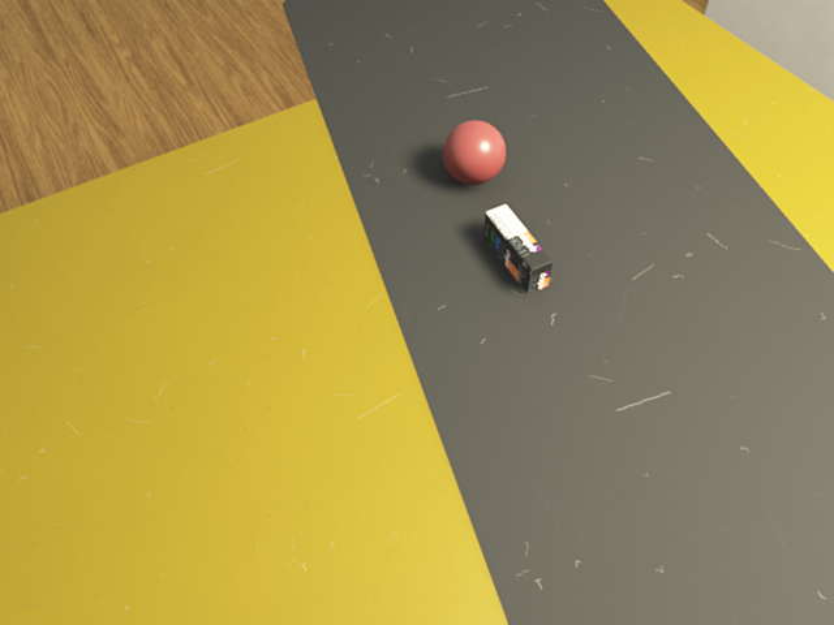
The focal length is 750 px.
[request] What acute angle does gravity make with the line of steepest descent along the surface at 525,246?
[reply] 89°.
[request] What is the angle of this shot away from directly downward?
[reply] 37°.
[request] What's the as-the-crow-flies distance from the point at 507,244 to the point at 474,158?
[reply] 6.3 centimeters.
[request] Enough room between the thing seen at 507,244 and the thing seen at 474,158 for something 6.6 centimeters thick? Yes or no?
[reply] No.
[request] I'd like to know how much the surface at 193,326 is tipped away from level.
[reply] 0°.
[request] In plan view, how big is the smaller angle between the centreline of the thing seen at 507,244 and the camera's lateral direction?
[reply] 63°.
